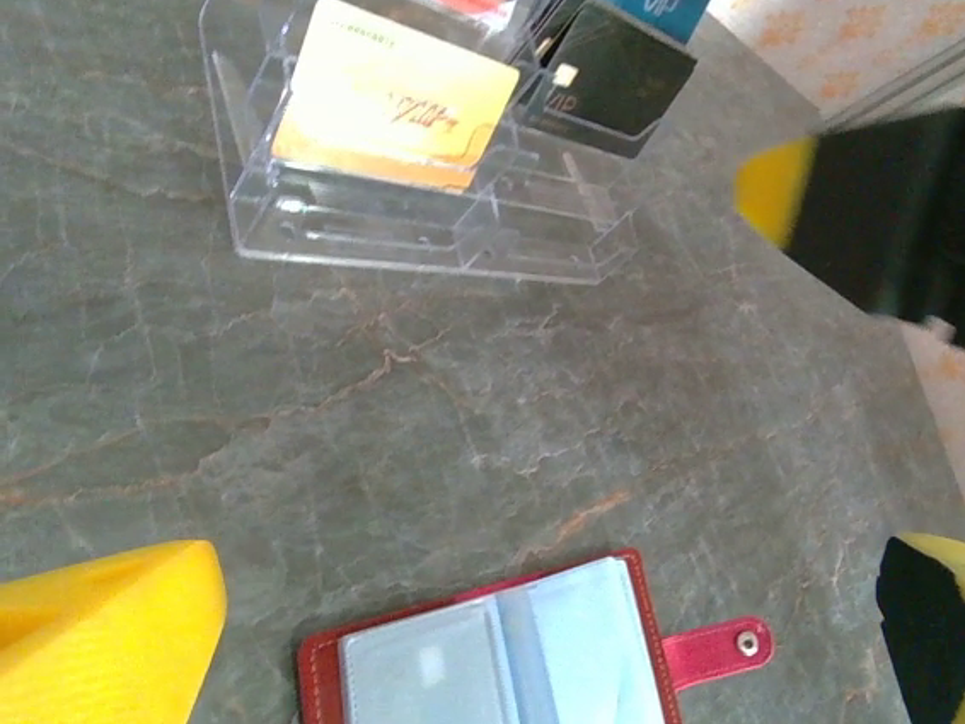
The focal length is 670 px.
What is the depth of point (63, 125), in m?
0.205
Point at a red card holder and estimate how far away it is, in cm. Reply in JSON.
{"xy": [725, 649], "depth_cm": 30.8}
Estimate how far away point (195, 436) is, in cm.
19.7
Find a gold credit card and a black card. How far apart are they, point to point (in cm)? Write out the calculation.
Gold credit card: at (396, 104), depth: about 23.7 cm
Black card: at (611, 79), depth: about 30.2 cm
Difference across the image: about 8.9 cm
Depth difference = 30.2 - 23.7 = 6.5 cm
Distance = sqrt(difference across the image^2 + depth difference^2) = sqrt(8.9^2 + 6.5^2) = 11.0 cm
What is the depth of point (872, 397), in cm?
59.4
